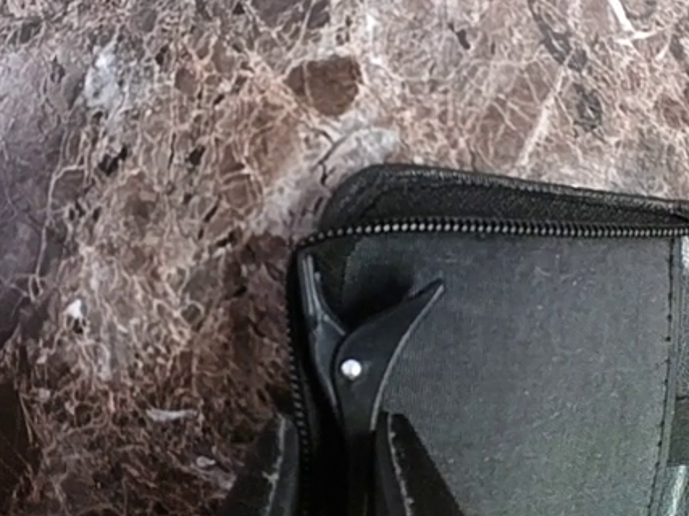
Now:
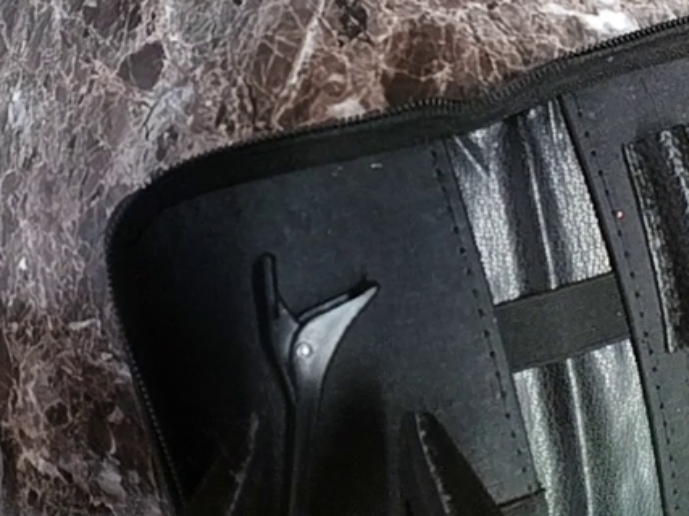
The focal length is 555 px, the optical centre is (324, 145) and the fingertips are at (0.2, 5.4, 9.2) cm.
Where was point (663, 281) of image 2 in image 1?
out of view
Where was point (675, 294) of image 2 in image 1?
out of view
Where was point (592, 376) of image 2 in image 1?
out of view
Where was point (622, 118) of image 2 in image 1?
out of view
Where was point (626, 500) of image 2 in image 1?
out of view
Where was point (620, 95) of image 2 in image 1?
out of view
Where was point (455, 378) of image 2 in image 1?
[628, 460]
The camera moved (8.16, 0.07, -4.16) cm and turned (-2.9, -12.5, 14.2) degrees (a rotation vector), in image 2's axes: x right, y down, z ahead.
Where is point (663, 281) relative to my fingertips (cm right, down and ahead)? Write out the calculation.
Match in image 1: out of view, so can't triangulate
Depth ≈ 11.5 cm
Right of the camera ≈ 8.3 cm
Down from the camera ≈ 3.3 cm
Offset = (right, down, depth) - fingertips = (8.3, 3.3, 11.5) - (0.2, 5.4, 9.2) = (8.1, -2.1, 2.3) cm
Between the fingers? no
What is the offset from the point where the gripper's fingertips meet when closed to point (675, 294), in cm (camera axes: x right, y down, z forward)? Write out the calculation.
Match in image 1: out of view, so can't triangulate
Depth ≈ 11.3 cm
Right of the camera ≈ 8.5 cm
Down from the camera ≈ 3.6 cm
Offset = (right, down, depth) - fingertips = (8.5, 3.6, 11.3) - (0.2, 5.4, 9.2) = (8.3, -1.8, 2.1) cm
Between the fingers? no
